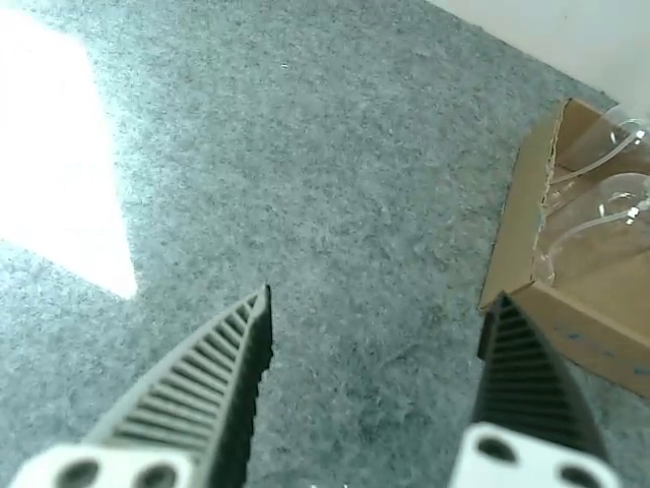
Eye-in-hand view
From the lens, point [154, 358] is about 8.6 in away.
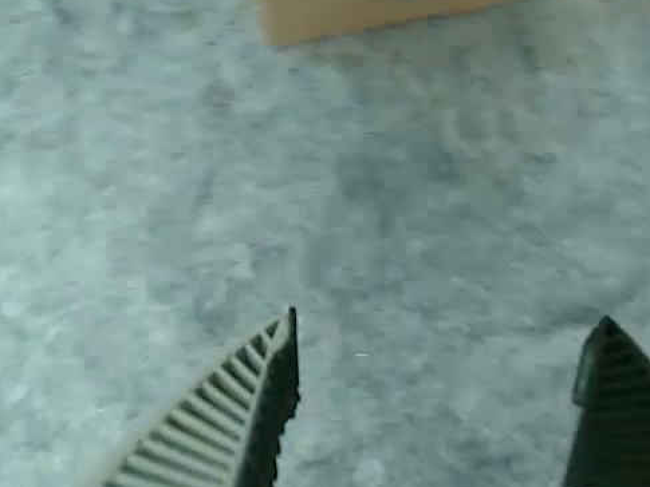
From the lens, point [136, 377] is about 8.9 in away.
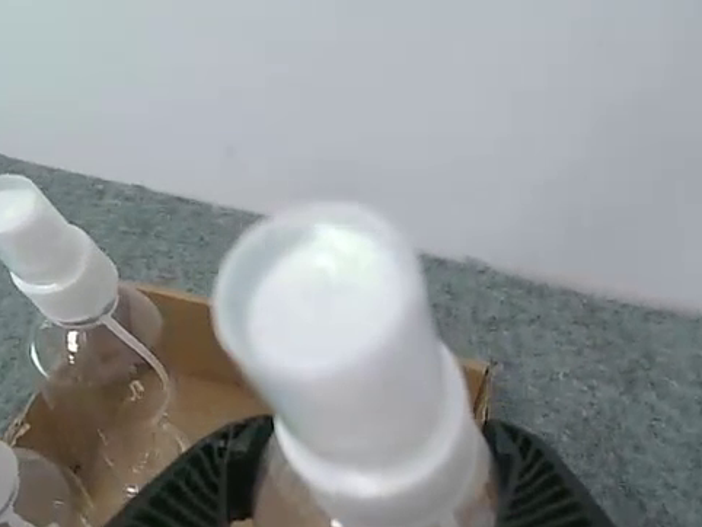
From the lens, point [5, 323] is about 12.4 in away.
